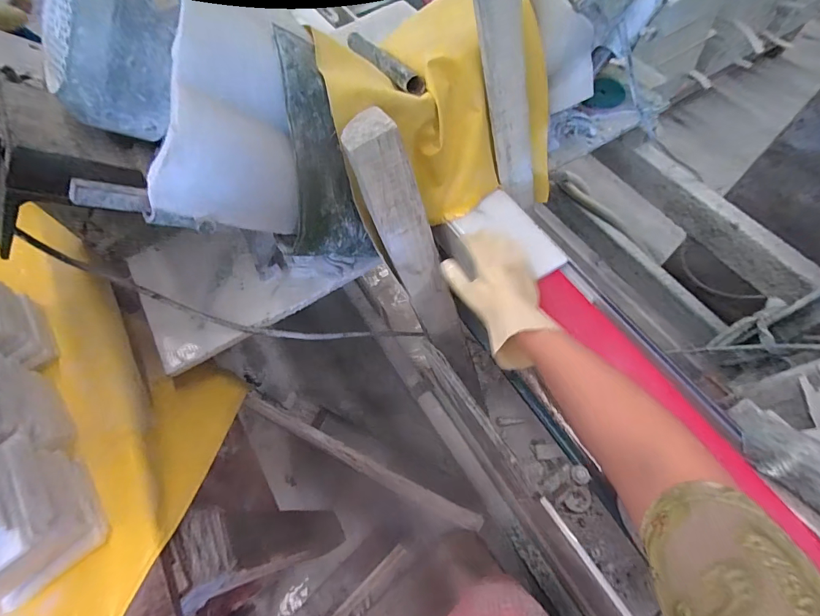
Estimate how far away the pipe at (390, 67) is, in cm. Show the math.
Endpoints: (349, 33), (422, 93)
Actual size: about 14.1 cm
Size in the image = sqrt((422 - 349)^2 + (93 - 33)^2) = 94 px
Focal length: about 410 px
Distance = focal length * actual size / size in the image = 410 * 14.1 / 94 = 61.5 cm
